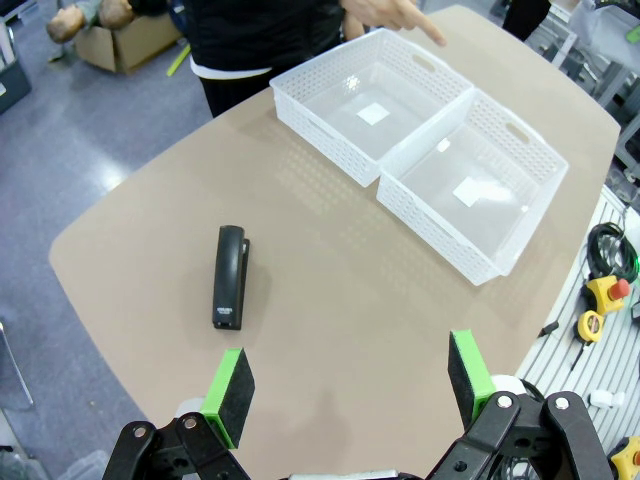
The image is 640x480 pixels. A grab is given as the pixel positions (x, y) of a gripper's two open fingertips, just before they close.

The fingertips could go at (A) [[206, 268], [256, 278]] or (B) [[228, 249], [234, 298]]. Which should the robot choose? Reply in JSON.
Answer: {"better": "A", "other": "too_narrow"}

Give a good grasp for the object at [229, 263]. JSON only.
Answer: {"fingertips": [[210, 279], [251, 281]]}

